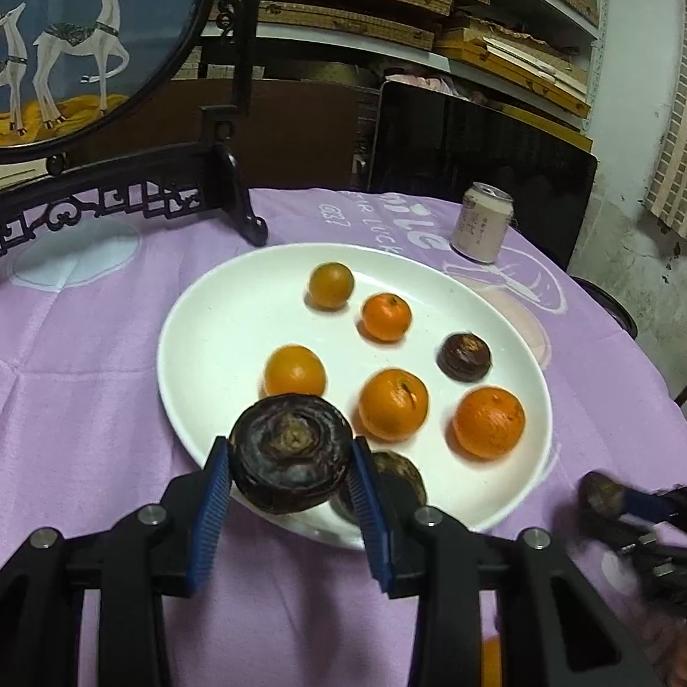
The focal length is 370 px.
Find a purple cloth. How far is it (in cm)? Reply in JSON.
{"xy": [31, 418], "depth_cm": 19.2}
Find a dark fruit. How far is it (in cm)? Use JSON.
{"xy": [289, 442], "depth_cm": 11.3}
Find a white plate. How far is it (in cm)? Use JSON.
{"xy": [246, 309], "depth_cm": 27.5}
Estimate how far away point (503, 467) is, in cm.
18.5
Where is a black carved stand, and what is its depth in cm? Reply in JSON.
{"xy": [159, 181], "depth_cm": 33.8}
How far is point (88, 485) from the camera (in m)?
0.17
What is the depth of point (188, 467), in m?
0.18
